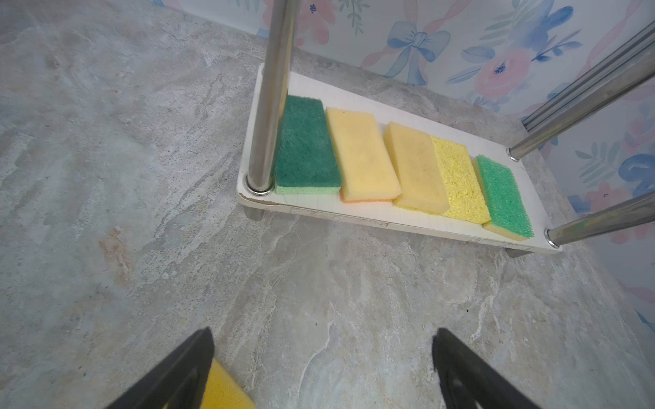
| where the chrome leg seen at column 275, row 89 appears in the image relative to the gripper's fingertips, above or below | Above. |
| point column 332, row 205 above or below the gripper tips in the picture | Above. |
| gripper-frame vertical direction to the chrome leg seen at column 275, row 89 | Up. |
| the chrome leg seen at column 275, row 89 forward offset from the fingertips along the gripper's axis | 3.3 inches. |
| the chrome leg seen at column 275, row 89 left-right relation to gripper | Left. |
